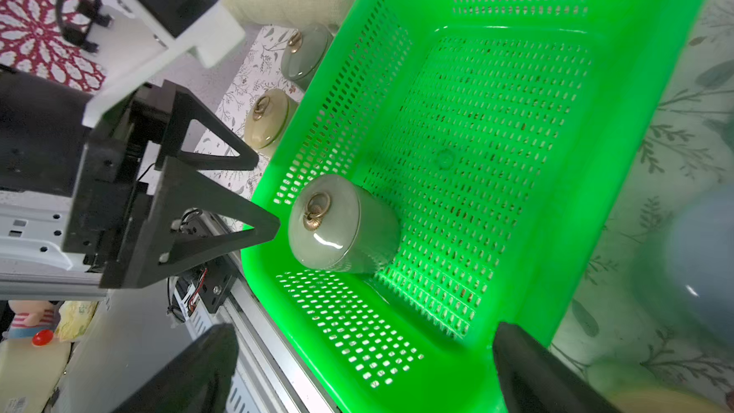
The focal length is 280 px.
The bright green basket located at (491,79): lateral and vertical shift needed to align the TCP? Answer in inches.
Right 5.2 in and up 1.8 in
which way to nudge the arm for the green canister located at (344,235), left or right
Left
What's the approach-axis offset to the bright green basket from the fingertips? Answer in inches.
9.9 in
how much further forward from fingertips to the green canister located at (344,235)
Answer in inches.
4.8 in
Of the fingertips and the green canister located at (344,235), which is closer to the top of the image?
The green canister located at (344,235)
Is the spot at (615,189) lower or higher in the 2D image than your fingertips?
Higher
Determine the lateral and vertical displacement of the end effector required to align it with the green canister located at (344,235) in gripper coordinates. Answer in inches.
Left 0.7 in and down 1.9 in
